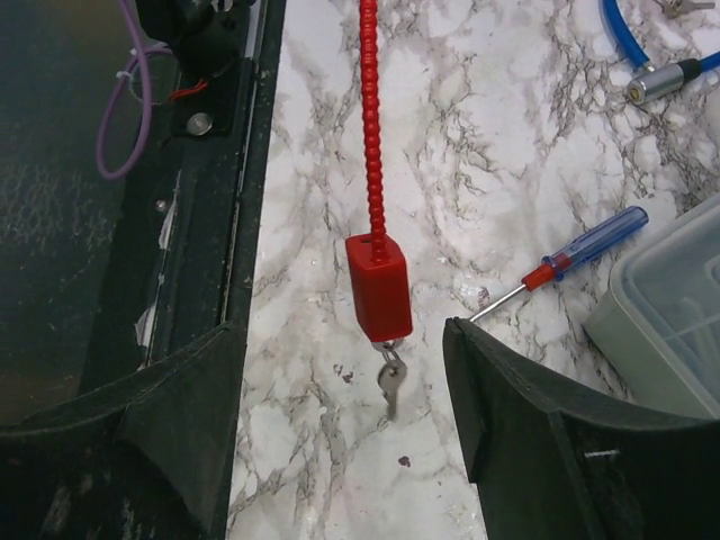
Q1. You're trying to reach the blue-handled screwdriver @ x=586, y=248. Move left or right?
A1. Right

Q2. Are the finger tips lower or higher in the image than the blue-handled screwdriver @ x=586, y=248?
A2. Lower

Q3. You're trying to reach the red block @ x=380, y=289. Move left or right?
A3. Right

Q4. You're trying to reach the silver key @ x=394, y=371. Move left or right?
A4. Right

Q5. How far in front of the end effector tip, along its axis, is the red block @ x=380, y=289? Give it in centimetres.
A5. 1.2 centimetres

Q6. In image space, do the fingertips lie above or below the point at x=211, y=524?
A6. Above

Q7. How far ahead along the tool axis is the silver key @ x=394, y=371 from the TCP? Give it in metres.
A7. 0.091 metres

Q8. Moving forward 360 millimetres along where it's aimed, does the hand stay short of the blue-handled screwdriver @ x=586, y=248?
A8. Nope

